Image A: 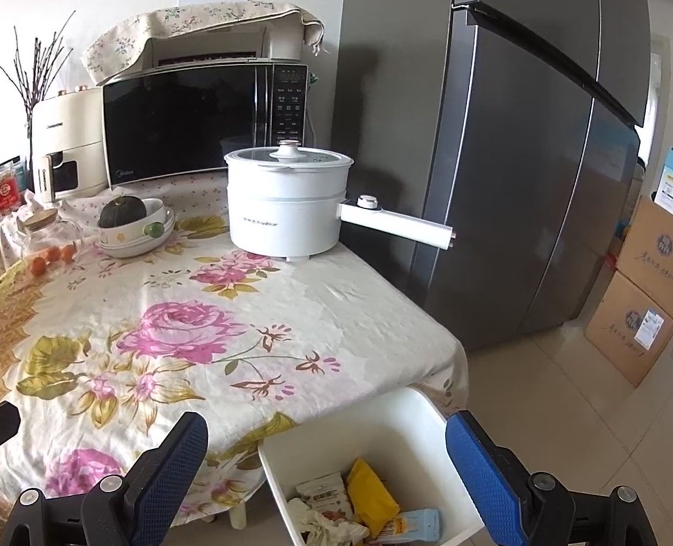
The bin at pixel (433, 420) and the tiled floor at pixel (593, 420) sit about 70 cm from each other.
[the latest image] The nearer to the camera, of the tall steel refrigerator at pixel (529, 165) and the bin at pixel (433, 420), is the bin.
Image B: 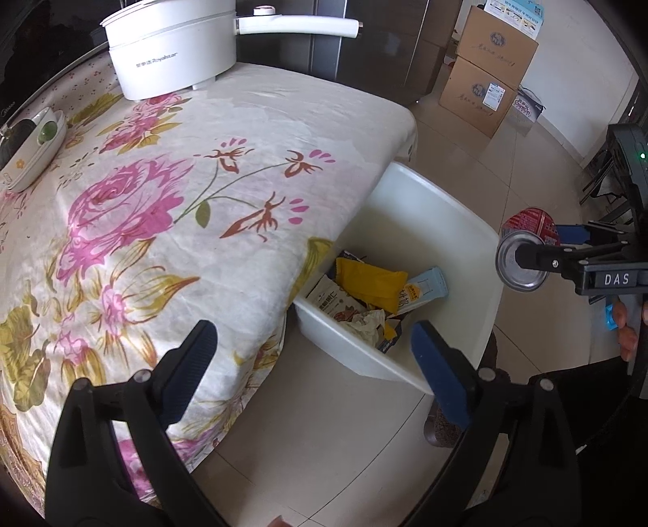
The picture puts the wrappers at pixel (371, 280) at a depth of 39 cm.
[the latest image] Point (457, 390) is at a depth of 6 cm.
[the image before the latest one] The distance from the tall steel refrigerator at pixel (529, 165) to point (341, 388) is 57 cm.
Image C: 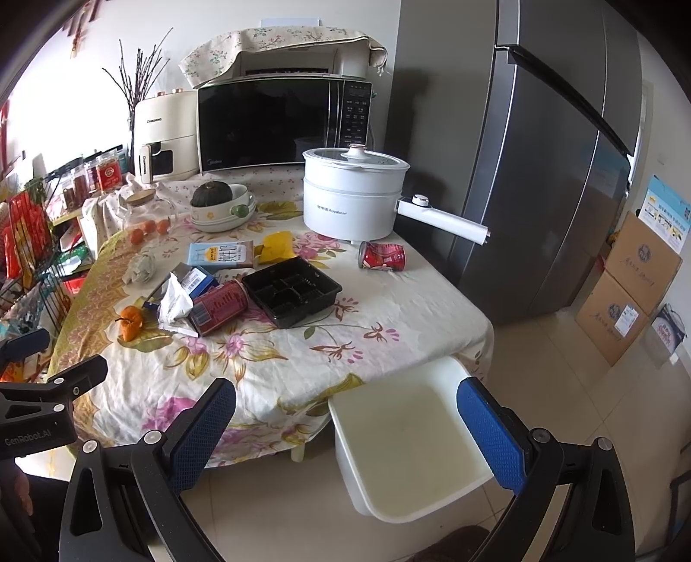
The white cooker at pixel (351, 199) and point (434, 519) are 68 cm apart.
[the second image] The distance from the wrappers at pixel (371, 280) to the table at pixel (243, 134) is 28 cm.
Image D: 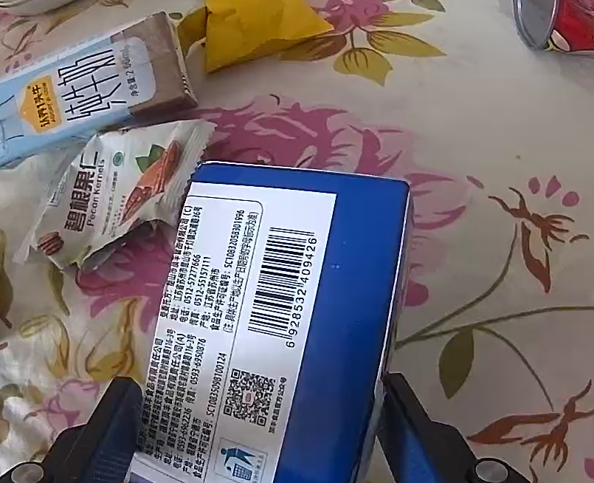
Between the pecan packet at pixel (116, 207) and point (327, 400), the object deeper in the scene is the pecan packet at pixel (116, 207).
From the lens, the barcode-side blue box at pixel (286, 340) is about 10 cm away.
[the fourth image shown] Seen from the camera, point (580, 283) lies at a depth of 16 cm.
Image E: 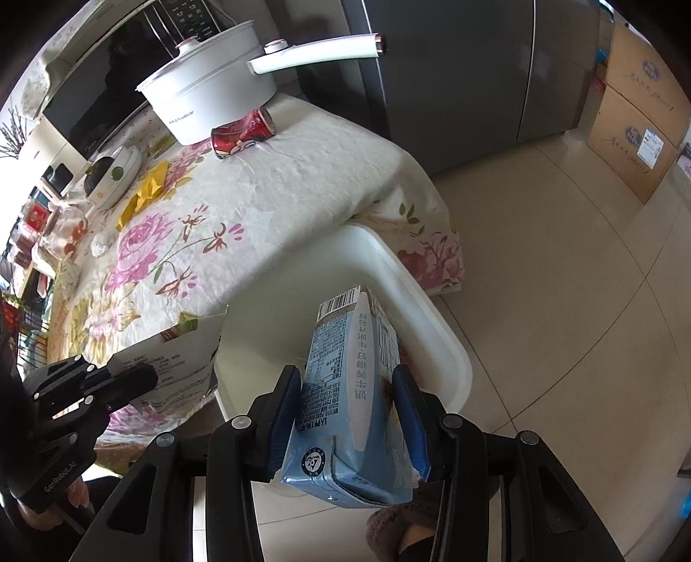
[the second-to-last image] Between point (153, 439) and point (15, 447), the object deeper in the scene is point (15, 447).
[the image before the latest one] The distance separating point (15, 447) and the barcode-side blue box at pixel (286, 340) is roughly 17 cm.
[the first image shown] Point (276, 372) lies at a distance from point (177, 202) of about 55 cm.
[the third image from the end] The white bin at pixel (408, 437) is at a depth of 48 cm.
